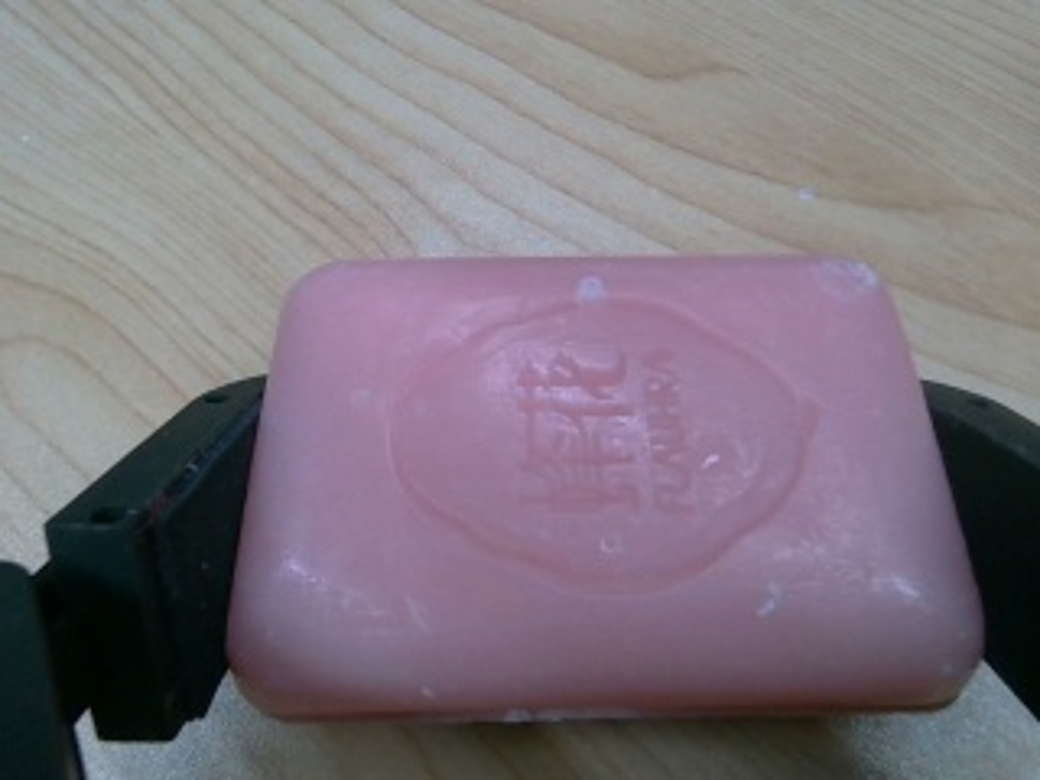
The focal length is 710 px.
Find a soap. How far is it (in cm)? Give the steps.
Location: (602, 489)
Edge pixels: (249, 493), (945, 484)
Size in the image = √((945 − 249)² + (493 − 484)²) = 696 px
Physical size ≈ 7.1 cm
Depth = focal length × physical size / size in the image = 710 × 7.1 / 696 = 7.2 cm
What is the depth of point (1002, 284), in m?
0.118
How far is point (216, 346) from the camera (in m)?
0.113
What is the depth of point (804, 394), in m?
0.073
